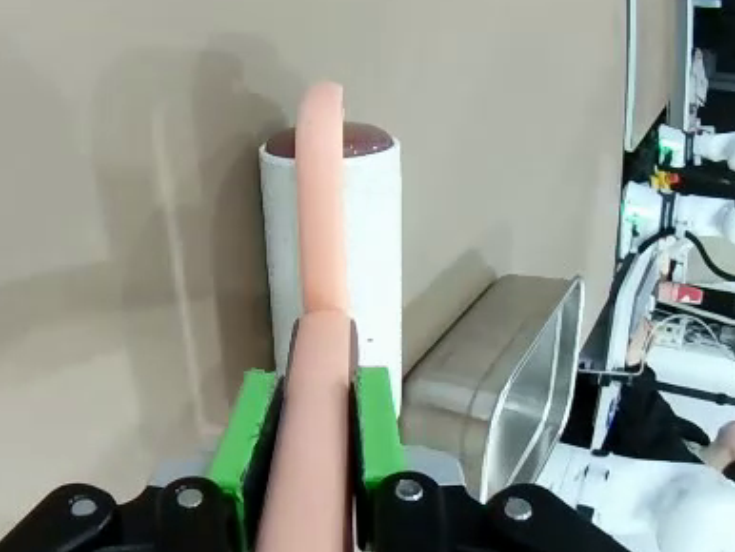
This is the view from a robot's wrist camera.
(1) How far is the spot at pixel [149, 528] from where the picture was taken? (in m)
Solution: 0.103m.
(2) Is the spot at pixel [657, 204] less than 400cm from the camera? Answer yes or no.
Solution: Yes.
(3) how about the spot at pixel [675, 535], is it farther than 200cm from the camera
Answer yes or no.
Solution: No.
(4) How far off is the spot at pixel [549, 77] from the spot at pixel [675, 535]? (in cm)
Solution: 58.7cm.
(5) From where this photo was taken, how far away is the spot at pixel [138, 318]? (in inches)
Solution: 7.4in.
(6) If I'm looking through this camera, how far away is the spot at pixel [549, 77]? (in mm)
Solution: 507mm.
